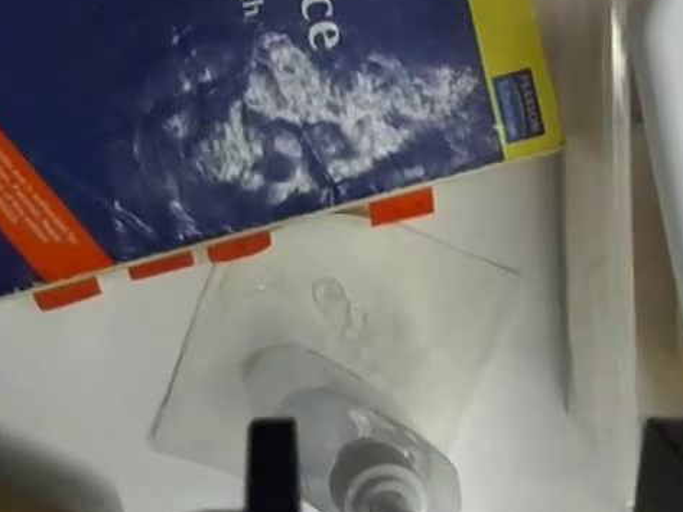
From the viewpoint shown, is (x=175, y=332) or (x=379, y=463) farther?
(x=175, y=332)

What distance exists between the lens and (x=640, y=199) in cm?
36.3

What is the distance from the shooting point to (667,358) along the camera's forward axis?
1.401 ft

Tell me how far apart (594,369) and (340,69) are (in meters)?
0.157

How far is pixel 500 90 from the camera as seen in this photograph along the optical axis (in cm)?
41.5

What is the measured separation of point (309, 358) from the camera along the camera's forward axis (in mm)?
446

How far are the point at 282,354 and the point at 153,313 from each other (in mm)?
57

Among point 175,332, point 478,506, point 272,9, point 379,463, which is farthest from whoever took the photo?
point 478,506

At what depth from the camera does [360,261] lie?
45.4cm

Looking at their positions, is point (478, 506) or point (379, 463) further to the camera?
point (478, 506)

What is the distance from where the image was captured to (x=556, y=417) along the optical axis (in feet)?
1.556

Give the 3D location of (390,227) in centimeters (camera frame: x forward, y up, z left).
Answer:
(45.5, 1.2, -2.0)

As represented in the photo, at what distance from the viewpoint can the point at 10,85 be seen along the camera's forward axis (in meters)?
0.385

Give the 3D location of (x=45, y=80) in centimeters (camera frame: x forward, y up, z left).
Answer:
(38.7, 6.4, 10.8)

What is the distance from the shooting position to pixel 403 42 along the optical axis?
0.410 metres

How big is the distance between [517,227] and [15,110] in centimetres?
21.3

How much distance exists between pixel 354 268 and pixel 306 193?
5.7 cm

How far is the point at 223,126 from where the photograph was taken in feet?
1.314

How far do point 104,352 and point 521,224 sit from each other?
0.611 ft

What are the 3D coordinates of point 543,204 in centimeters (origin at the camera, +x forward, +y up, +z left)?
(46.5, 2.1, -8.6)

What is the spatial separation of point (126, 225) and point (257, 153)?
5.6 centimetres

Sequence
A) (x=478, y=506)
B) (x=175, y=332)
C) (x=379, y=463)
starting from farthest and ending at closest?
(x=478, y=506), (x=175, y=332), (x=379, y=463)
